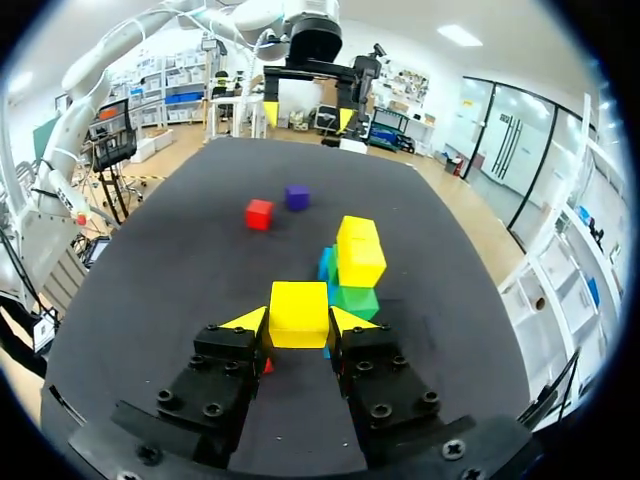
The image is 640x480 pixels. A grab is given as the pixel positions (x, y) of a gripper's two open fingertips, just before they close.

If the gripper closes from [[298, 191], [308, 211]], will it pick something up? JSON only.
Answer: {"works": true}

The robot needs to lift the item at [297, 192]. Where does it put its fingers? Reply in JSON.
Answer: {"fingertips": [[280, 201], [311, 200]]}

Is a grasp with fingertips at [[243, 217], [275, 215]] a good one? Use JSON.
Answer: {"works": true}

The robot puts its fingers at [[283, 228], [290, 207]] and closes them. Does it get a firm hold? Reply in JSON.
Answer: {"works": false, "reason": "misses"}

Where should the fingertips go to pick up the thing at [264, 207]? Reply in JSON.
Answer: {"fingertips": [[242, 216], [276, 222]]}

